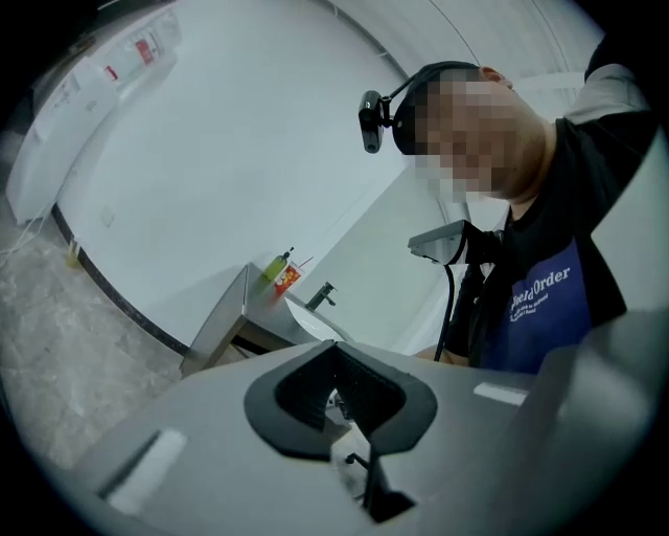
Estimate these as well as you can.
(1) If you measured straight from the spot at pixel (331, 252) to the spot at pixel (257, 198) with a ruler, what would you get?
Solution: They're about 60.2 cm apart.
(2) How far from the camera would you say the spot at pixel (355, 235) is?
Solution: 116.7 cm or so.
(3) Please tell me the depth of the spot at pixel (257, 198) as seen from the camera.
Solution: I'd estimate 69.1 cm.
